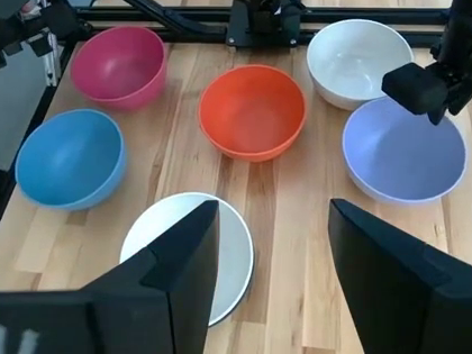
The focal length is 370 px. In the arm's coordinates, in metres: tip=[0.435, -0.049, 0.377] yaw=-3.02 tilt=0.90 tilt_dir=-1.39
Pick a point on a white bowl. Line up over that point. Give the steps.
White bowl: at (171, 208)
Going straight down, the gripper lands at: (278, 330)
Gap right in the image ~ -0.124 m
Gap up in the image ~ 0.129 m
Image right, in the arm's axes = (cos(yaw), sin(yaw)) = (cos(-3.02), sin(-3.02)) = (-0.993, -0.121)
Image up, in the arm's axes = (-sin(yaw), cos(yaw)) = (0.121, -0.993)
Move = gap right * image right + gap up * image up = -0.124 * (-0.993, -0.121) + 0.129 * (0.121, -0.993) = (0.139, -0.113) m
New position = tip + move = (0.435, -0.049) + (0.139, -0.113) = (0.574, -0.162) m
Length of the move = sqrt(0.139**2 + (-0.113)**2) = 0.179 m
Lined up to begin with (within 0.02 m)? 0.179 >= 0.02, so no
